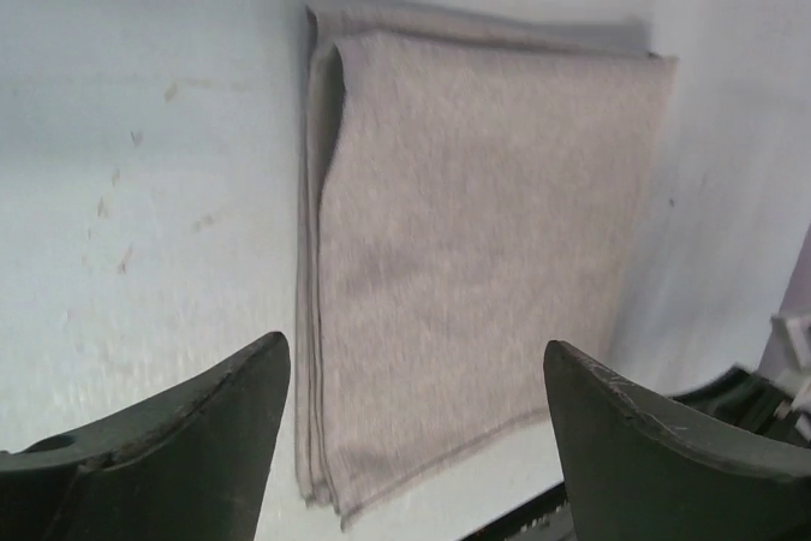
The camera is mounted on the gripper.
(1) Tell me the sideways distance I'd have to cover to line up with the cloth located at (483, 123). [m] Answer in a sentence.
Solution: The TCP must translate sideways to align with the cloth, by 0.034 m right.
(2) Project the fingertip-to-cloth vector onto the approach axis: how long is it? [m] Answer in a sentence.
Solution: The forward distance from the fingertips along the tool axis to the cloth is 0.151 m.
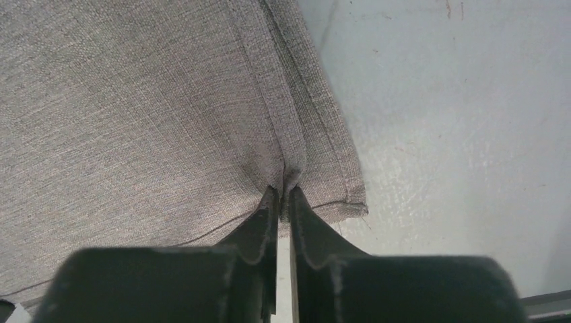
(3) Tell me the sideways distance I'd have to cover to line up with the cloth located at (171, 114). [m] Answer in a sentence.
Solution: The TCP must translate sideways to align with the cloth located at (171, 114), by 0.048 m left.
(4) Project the fingertip-to-cloth located at (171, 114) vector onto the approach axis: how long is it? [m] Answer in a sentence.
Solution: The forward distance from the fingertips along the tool axis to the cloth located at (171, 114) is 0.013 m.
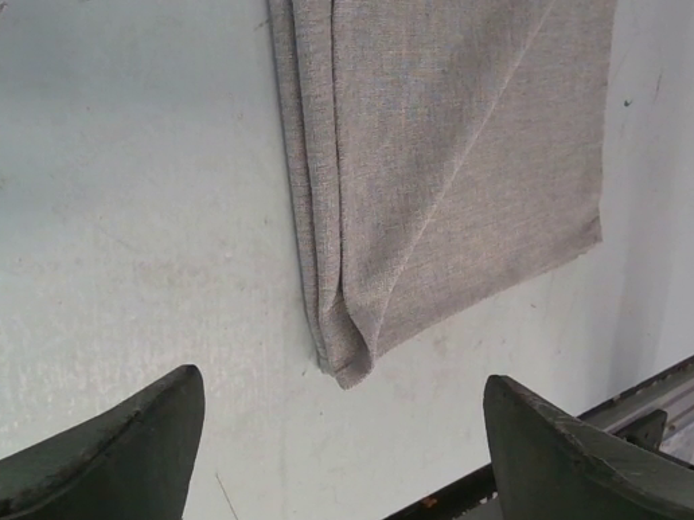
(5) Tell me the sideways distance I'd have to cover to line up with the cloth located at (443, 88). [m] Answer in a sentence.
Solution: The TCP must translate sideways to align with the cloth, by 0.048 m right.
(6) Project the fingertip-to-cloth vector onto the approach axis: how long is it? [m] Answer in a sentence.
Solution: The forward distance from the fingertips along the tool axis to the cloth is 0.181 m.
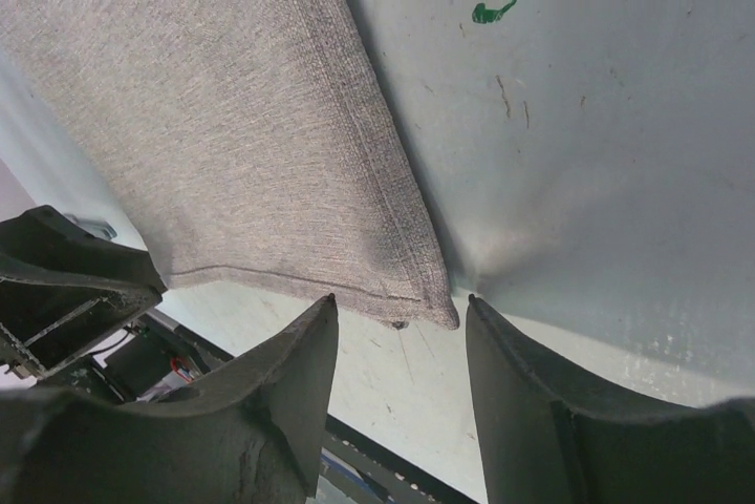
(7) Tell me the sideways distance I'd have to cover to line up with the cloth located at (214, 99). [m] Answer in a sentence.
Solution: The TCP must translate sideways to align with the cloth, by 0.072 m left.
(8) Project the fingertip-to-cloth vector onto the approach axis: how long is it? [m] Answer in a sentence.
Solution: The forward distance from the fingertips along the tool axis to the cloth is 0.073 m.
